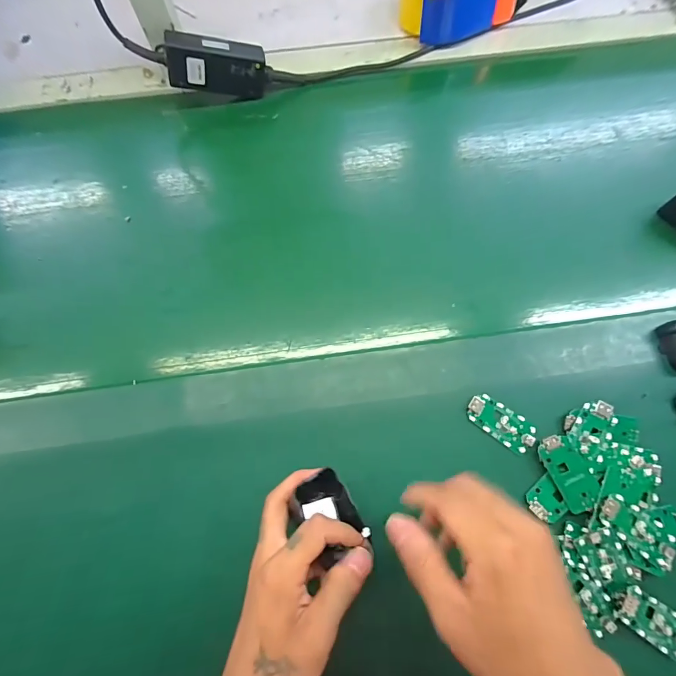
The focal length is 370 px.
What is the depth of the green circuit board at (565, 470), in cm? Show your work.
Opposite edges: (549, 436), (591, 510)
Actual span ≈ 7.4 cm
Apparent span = sqrt((591 - 549)^2 + (510 - 436)^2) = 85 px
Depth = focal length * actual span / apparent span = 370 * 7.4 / 85 = 32.2 cm
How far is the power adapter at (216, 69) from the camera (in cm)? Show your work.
Opposite edges: (165, 56), (266, 74)
Actual span ≈ 12.8 cm
Apparent span = sqrt((266 - 165)^2 + (74 - 56)^2) = 103 px
Depth = focal length * actual span / apparent span = 370 * 12.8 / 103 = 46.0 cm
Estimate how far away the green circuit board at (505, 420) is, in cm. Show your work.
Opposite edges: (469, 400), (535, 446)
Actual span ≈ 7.3 cm
Apparent span = sqrt((535 - 469)^2 + (446 - 400)^2) = 80 px
Depth = focal length * actual span / apparent span = 370 * 7.3 / 80 = 33.8 cm
